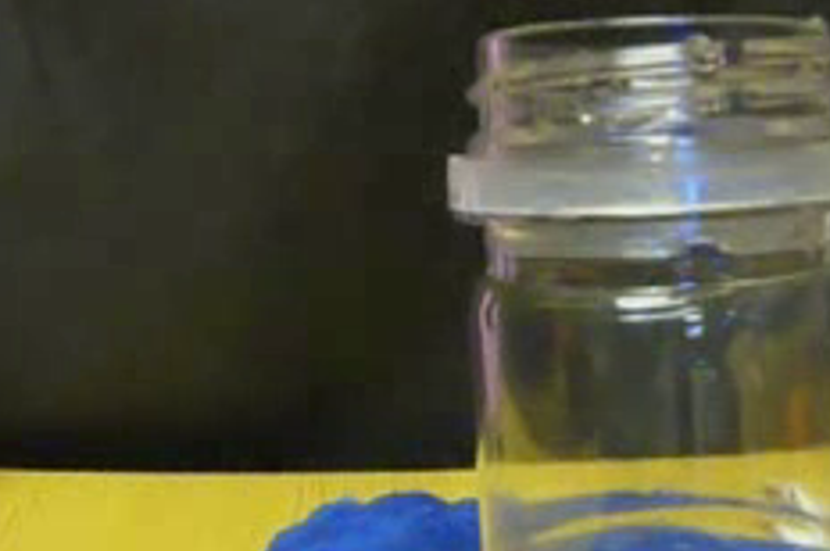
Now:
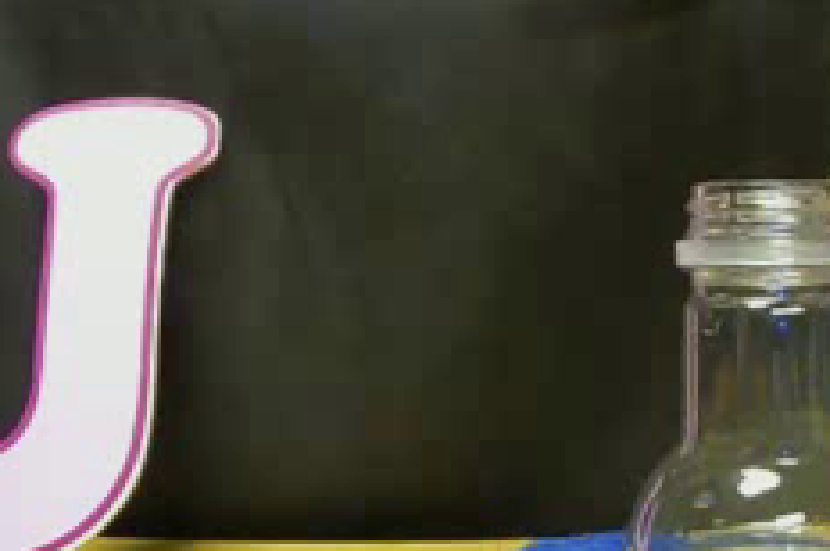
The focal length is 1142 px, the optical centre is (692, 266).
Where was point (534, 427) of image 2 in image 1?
[334, 336]
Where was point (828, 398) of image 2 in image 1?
moved
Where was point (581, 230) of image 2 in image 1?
[406, 77]
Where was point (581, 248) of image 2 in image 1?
[404, 99]
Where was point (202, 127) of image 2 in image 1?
out of view
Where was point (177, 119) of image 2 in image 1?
out of view
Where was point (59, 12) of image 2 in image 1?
out of view
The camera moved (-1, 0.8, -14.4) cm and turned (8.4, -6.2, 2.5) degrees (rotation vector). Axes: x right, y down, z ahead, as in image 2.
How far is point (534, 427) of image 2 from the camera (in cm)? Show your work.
Same point in image 1: (334, 336)
Lens distortion: too large to triangulate
Estimated depth ≈ 60.3 cm
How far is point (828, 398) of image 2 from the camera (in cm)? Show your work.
Same point in image 1: it moved, so can't triangulate
Estimated depth ≈ 20.8 cm
